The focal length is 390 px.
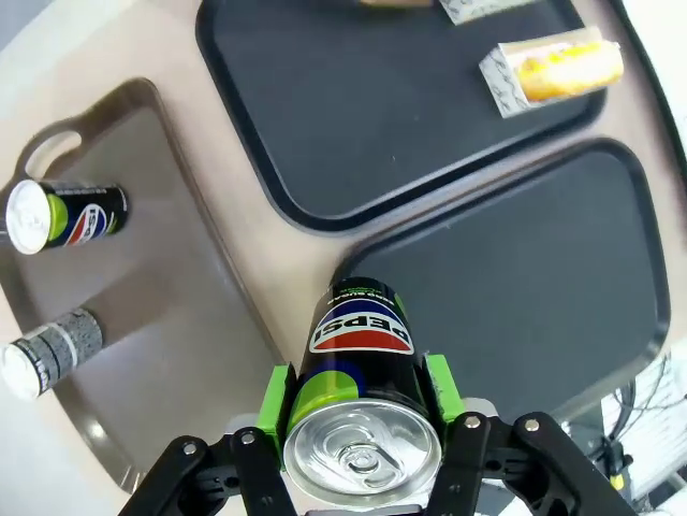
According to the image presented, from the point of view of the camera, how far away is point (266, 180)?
30.8 centimetres

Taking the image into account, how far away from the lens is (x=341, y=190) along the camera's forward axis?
12.45 inches

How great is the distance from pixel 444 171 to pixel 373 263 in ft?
0.329

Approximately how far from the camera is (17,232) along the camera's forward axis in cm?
20.3

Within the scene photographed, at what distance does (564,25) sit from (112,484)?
0.750m

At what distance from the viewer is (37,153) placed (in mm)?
300

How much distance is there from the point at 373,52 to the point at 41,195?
0.918 feet

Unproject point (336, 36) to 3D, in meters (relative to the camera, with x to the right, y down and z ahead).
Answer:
(-0.012, -0.205, 0.286)

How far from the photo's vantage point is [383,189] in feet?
1.038

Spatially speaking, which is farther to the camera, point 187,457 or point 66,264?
point 66,264

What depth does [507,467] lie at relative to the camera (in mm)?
92

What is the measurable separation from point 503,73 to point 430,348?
246 millimetres

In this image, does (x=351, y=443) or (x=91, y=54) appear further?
(x=91, y=54)

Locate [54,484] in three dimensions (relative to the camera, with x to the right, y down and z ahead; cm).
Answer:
(-45.9, 32.0, 40.9)

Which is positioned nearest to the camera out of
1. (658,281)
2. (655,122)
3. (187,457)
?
(187,457)

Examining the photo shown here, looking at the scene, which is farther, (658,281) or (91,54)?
(658,281)

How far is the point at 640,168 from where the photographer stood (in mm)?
303

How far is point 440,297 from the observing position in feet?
1.108

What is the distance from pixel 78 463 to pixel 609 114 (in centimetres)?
75.7

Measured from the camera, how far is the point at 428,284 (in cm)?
33.5

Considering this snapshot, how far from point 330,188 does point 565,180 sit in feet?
0.710

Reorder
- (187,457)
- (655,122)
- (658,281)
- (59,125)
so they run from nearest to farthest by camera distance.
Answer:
(187,457)
(59,125)
(655,122)
(658,281)

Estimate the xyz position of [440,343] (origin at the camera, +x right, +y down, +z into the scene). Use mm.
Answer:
(83, 61, 348)
